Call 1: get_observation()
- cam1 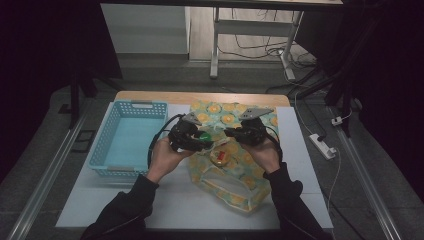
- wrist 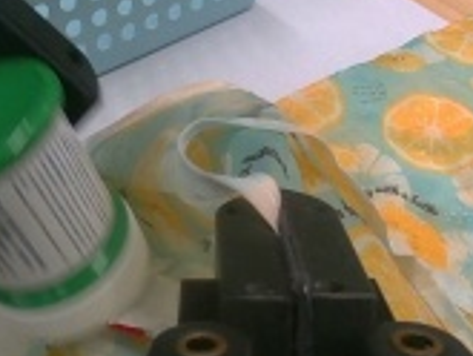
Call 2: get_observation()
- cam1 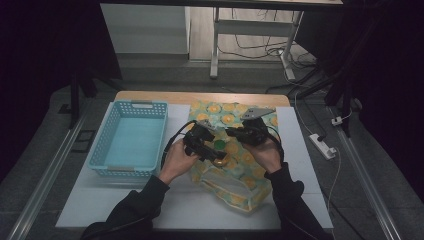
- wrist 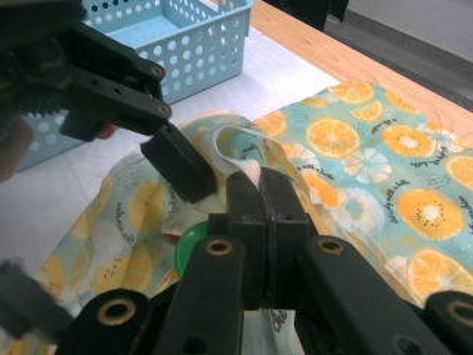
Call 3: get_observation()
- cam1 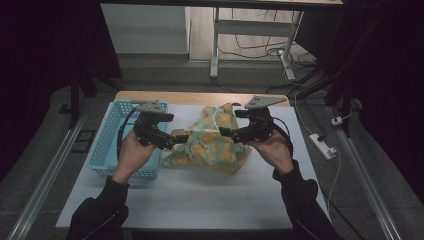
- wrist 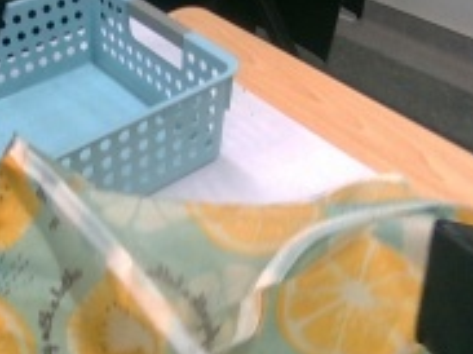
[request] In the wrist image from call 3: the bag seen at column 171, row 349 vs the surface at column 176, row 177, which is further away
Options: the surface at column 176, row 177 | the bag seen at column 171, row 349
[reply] the surface at column 176, row 177
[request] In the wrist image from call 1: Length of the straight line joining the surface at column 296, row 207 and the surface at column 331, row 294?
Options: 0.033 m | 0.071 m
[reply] 0.033 m
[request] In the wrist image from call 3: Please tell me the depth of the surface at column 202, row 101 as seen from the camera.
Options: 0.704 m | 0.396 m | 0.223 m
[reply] 0.396 m
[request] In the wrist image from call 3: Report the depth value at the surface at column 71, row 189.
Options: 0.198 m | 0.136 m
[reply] 0.198 m
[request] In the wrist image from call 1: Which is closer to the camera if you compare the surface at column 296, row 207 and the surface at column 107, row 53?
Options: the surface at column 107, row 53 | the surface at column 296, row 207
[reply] the surface at column 296, row 207
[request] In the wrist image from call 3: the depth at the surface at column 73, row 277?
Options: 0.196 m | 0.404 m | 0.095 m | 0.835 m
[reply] 0.196 m
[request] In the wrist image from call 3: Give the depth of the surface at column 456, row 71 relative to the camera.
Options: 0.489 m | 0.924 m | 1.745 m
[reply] 1.745 m
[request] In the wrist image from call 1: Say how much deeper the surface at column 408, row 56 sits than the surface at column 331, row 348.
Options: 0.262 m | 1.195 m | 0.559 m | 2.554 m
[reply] 0.262 m
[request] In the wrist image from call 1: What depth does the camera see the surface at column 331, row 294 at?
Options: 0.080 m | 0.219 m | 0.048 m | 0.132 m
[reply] 0.080 m
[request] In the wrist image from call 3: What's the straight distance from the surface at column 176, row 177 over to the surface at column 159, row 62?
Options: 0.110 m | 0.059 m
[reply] 0.110 m
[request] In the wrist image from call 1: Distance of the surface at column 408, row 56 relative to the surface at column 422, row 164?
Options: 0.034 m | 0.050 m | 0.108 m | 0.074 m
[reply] 0.074 m
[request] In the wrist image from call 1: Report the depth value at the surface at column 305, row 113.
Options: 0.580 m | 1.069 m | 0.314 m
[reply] 0.314 m
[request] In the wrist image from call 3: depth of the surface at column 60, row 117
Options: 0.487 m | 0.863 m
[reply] 0.487 m
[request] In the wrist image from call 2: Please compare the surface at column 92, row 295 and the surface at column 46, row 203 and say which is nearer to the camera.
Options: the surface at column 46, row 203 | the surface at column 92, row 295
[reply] the surface at column 92, row 295
